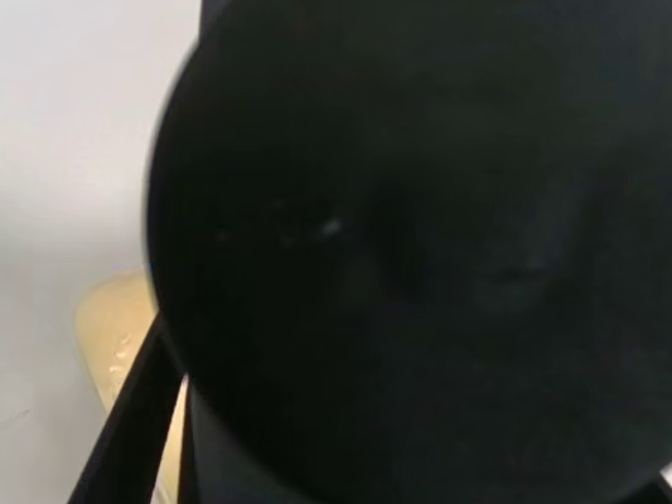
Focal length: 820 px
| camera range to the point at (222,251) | 3.4 inches. |
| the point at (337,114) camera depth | 3.5 inches. |
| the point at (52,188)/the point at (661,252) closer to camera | The point at (661,252). |
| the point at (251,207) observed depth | 3.5 inches. |
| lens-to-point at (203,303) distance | 3.4 inches. |
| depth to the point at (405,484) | 3.3 inches. |
